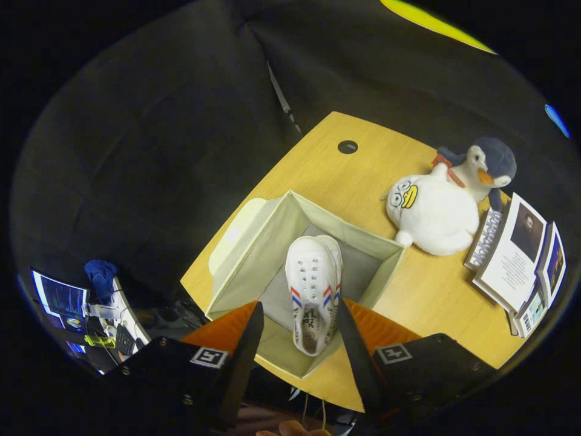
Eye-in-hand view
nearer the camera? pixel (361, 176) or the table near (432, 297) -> table near (432, 297)
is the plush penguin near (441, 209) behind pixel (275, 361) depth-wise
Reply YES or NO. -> YES
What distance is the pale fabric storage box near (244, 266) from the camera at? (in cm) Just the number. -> 29.5
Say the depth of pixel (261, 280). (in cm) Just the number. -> 36.7
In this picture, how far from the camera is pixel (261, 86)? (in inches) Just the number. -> 27.1
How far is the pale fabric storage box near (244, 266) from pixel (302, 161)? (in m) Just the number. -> 0.389
